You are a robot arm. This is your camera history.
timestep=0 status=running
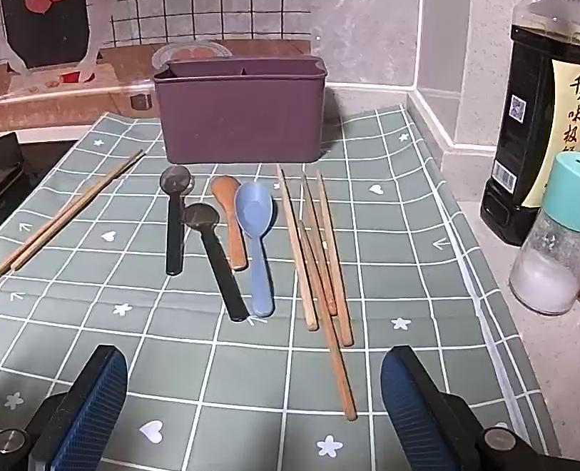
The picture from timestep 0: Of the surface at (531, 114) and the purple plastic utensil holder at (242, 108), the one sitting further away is the purple plastic utensil holder at (242, 108).
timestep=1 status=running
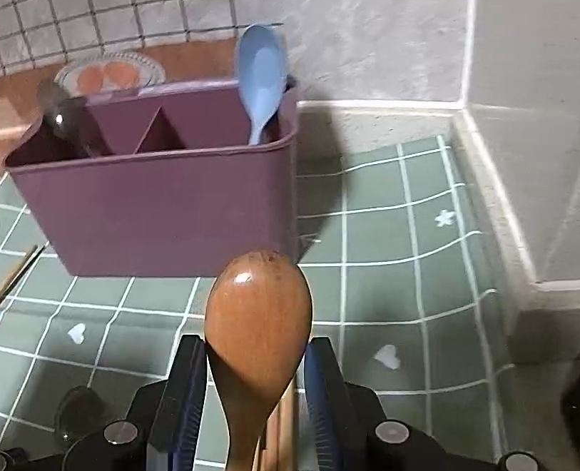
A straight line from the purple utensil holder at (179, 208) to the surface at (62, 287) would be 13 centimeters long.
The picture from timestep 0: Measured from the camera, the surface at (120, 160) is 51 centimeters away.
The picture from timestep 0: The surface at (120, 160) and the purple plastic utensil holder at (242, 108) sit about 17 centimeters from each other.
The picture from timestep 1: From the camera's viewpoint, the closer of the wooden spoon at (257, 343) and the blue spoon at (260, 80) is the wooden spoon.
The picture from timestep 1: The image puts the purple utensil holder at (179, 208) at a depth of 25 centimeters.
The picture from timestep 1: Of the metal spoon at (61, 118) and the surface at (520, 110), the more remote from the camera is the metal spoon at (61, 118).
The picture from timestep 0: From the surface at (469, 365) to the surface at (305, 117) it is 31 centimeters.
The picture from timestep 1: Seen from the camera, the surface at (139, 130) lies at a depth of 30 centimeters.
